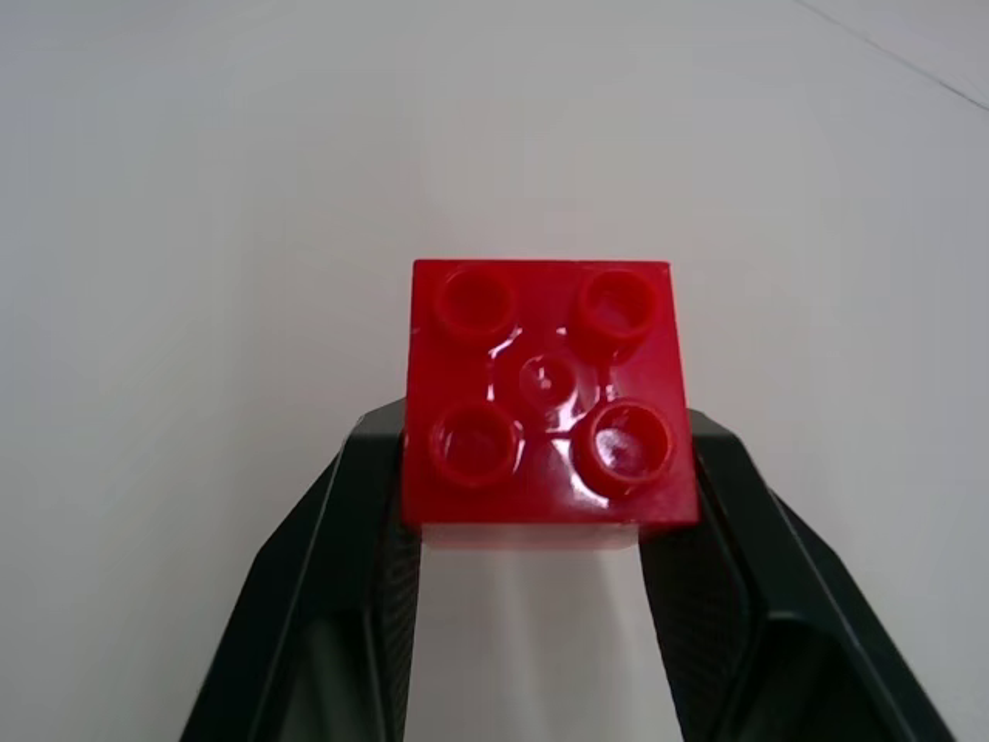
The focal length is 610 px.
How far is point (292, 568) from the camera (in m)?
0.060
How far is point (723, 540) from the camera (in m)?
0.063
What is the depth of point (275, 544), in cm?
6.2
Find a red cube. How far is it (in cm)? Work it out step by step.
Location: (547, 424)
Edges: (407, 402), (685, 402)
Size in the image = 685 − 407 = 278 px
Real size ≈ 3.2 cm
Depth = focal length × real size / size in the image = 610 × 3.2 / 278 = 7.0 cm
